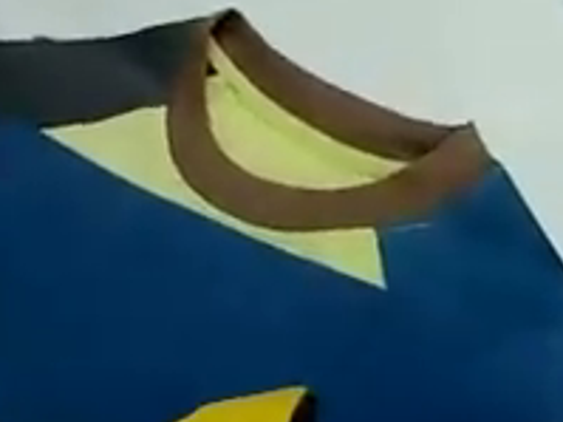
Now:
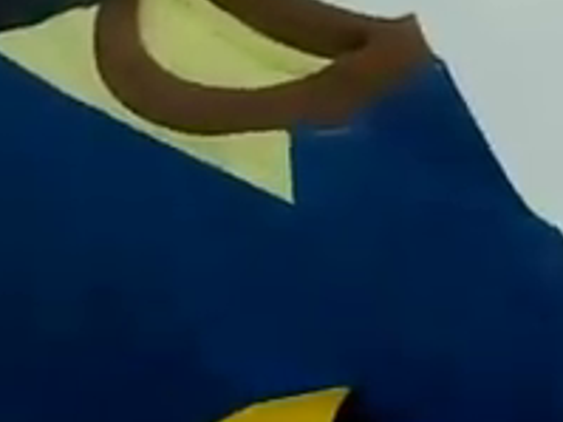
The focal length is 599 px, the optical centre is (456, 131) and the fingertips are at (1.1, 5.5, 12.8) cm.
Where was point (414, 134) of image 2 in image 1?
[486, 232]
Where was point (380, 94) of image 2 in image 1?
[452, 196]
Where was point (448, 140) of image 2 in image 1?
[516, 237]
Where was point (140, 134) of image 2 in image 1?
[225, 228]
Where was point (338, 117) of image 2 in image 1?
[416, 216]
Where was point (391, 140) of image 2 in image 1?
[467, 237]
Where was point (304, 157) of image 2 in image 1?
[391, 252]
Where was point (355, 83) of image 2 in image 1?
[428, 185]
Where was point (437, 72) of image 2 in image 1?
[498, 175]
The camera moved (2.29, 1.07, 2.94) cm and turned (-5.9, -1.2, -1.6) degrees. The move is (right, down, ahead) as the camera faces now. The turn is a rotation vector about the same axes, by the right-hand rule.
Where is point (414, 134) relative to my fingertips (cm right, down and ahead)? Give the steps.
Match in image 1: (486, 232)
Lens distortion: small
With the camera's turn undone = (486, 232) rotated by (5.9, 1.2, 1.6) degrees = (496, 170)
Shift in x = 496 - 414 = 82 px
Pixels from centre = 496 - 456 = 40 px
Depth = (focal length * move right - pixels from centre * move ahead) / shift = (599 * 2.29 - 40 * 2.94) / 82 = (1371.71 - 117.6) / 82 = 1254.11 / 82 = 15.3 cm
Right of the camera = (x - centre x) * depth / focal length = (414 - 456) * 15.3 / 599 = -1.1 cm
Down from the camera = (y - centre y) * depth / focal length = (134 - 131) * 15.3 / 599 = 0.1 cm
From the fingertips = (right, down, depth) - fingertips = (-1.1, 0.1, 15.3) - (1.1, 5.5, 12.8) = (-2.2, -5.4, 2.5) cm
Between the fingers? no
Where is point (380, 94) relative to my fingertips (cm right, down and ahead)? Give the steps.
Match in image 1: (452, 196)
Lens distortion: small
With the camera's turn undone = (452, 196) rotated by (5.9, 1.2, 1.6) degrees = (464, 134)
Shift in x = 464 - 380 = 84 px
Pixels from centre = 464 - 456 = 8 px
Depth = (focal length * move right - pixels from centre * move ahead) / shift = (599 * 2.29 - 8 * 2.94) / 84 = (1371.71 - 23.52) / 84 = 1348.19 / 84 = 16.0 cm
Right of the camera = (x - centre x) * depth / focal length = (380 - 456) * 16.0 / 599 = -2.0 cm
Down from the camera = (y - centre y) * depth / focal length = (94 - 131) * 16.0 / 599 = -1.0 cm
From the fingertips = (right, down, depth) - fingertips = (-2.0, -1.0, 16.0) - (1.1, 5.5, 12.8) = (-3.1, -6.5, 3.2) cm
Between the fingers? no
